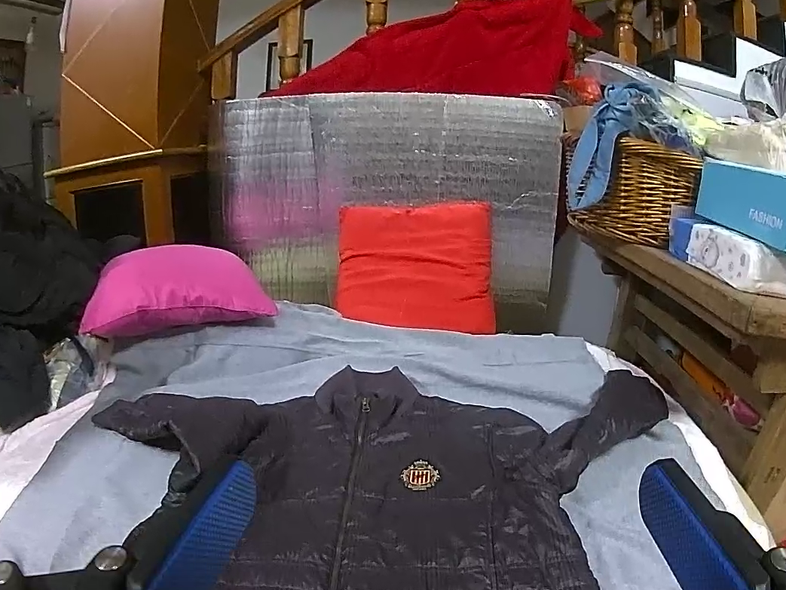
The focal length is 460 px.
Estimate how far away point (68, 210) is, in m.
0.994
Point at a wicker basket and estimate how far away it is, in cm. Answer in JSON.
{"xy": [651, 176], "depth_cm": 83.3}
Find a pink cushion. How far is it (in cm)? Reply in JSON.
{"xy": [173, 285], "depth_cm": 77.8}
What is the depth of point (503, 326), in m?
1.401
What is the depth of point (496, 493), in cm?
52.9
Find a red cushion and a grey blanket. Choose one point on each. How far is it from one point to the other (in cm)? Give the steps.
Red cushion: at (412, 268), depth: about 116.8 cm
Grey blanket: at (98, 483), depth: about 49.2 cm
Gap in the image plane: about 54.7 cm
Depth gap = 116.8 - 49.2 = 67.6 cm
Distance = sqrt(gap in the image plane^2 + depth gap^2) = sqrt(54.7^2 + 67.6^2) = 87.0 cm
